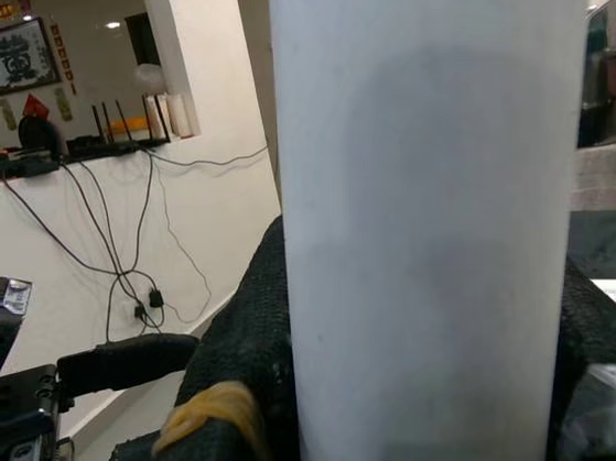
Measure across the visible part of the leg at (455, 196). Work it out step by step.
Actual size ~ 4.0 cm
Opposite edges: (282, 196), (570, 196)
Size in pixels = 570 - 282 = 288 px
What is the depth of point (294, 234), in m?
0.061
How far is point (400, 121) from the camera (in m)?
0.054
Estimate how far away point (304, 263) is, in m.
0.060
